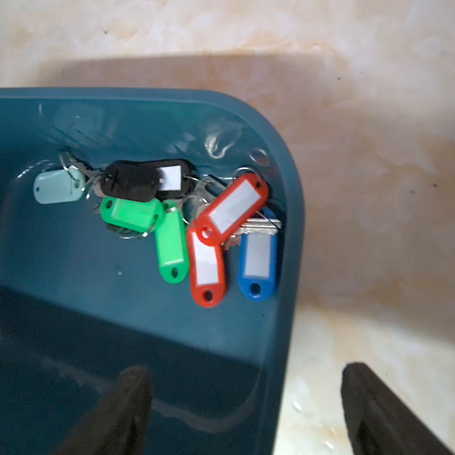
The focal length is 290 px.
- What's the straight-line gap from fingertip to the keys near x=175, y=220? (Unit: cm) Tell me briefly.
- roughly 10.9 centimeters
